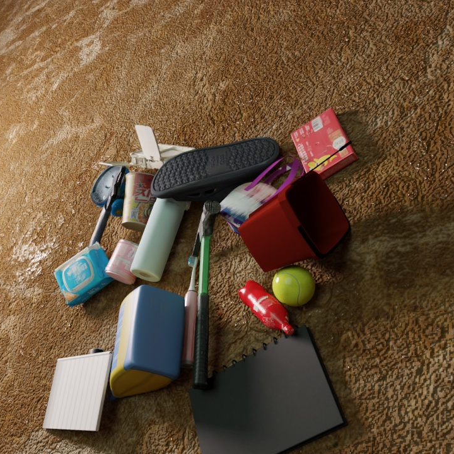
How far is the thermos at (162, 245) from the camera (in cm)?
119.6
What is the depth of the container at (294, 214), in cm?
88.6
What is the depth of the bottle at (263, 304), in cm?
92.5
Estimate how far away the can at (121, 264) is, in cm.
122.1
